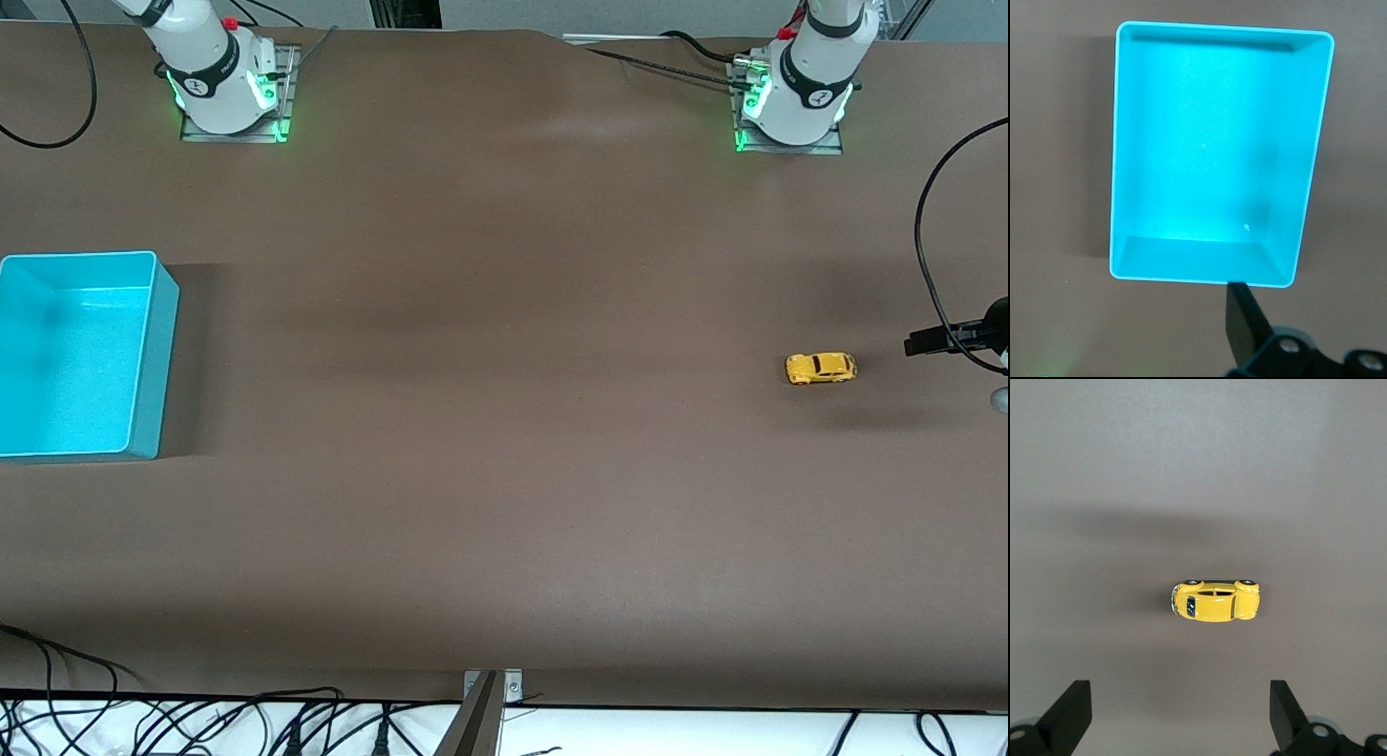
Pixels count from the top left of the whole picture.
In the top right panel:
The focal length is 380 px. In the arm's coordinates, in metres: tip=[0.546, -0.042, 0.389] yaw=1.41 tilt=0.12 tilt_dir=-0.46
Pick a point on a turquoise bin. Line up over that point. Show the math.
Turquoise bin: pixel (1210, 269)
Spot straight below the gripper: (1143, 132)
Offset right in the image ~ 0.091 m
Offset up in the image ~ -0.177 m
Image right, in the arm's axes = (cos(yaw), sin(yaw)) = (cos(1.41), sin(1.41)) = (0.160, 0.987)
Image up, in the arm's axes = (-sin(yaw), cos(yaw)) = (-0.987, 0.160)
Move = offset right * image right + offset up * image up = 0.091 * (0.160, 0.987) + (-0.177) * (-0.987, 0.160) = (0.189, 0.061) m
Target = tip + move = (0.546, -0.042) + (0.189, 0.061) = (0.735, 0.019) m
Distance to move = sqrt(0.189**2 + 0.061**2) = 0.199 m
Lined up before the move (within 0.02 m)? 0.199 >= 0.02, so no
